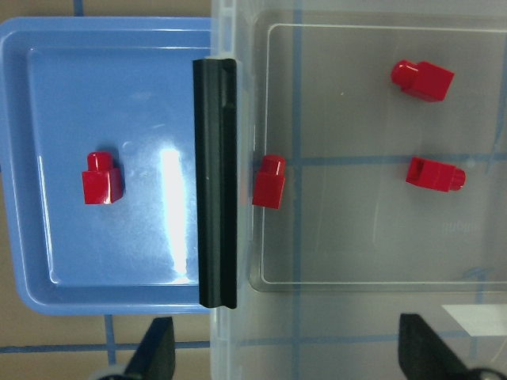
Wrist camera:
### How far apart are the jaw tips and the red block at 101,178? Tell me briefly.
It's 307 mm.

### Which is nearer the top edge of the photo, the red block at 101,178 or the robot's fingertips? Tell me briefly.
The red block at 101,178 is closer to the top edge than the robot's fingertips.

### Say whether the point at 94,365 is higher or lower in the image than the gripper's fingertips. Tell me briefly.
The point at 94,365 is lower in the image.

